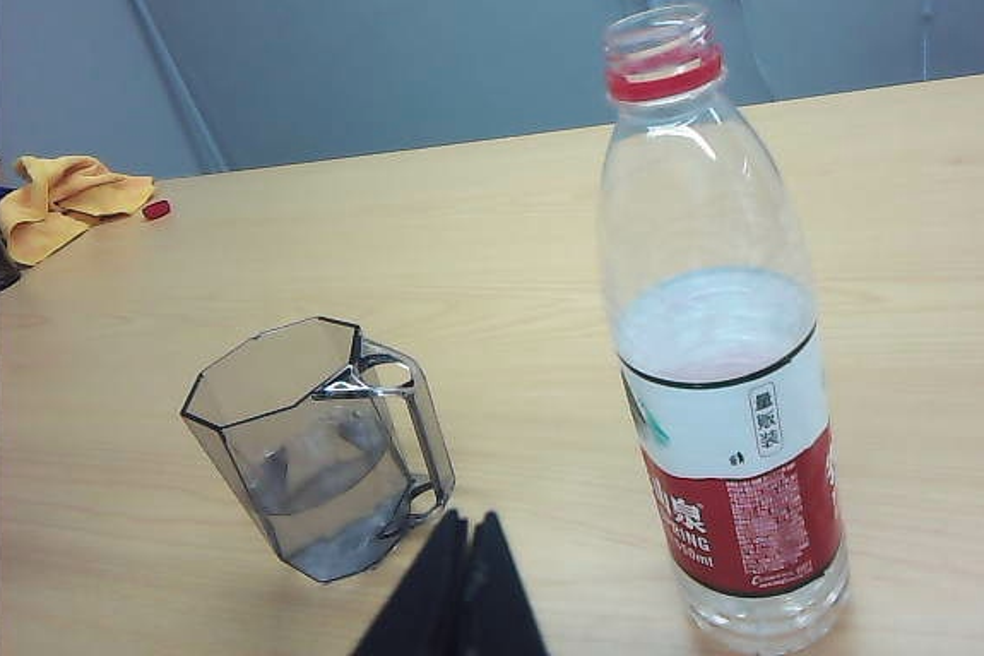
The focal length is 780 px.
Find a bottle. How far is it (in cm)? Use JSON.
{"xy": [705, 278], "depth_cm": 22.1}
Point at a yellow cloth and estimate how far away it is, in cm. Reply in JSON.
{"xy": [71, 192], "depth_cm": 99.6}
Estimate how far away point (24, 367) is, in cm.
68.6
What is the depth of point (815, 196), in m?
0.587
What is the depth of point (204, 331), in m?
0.656
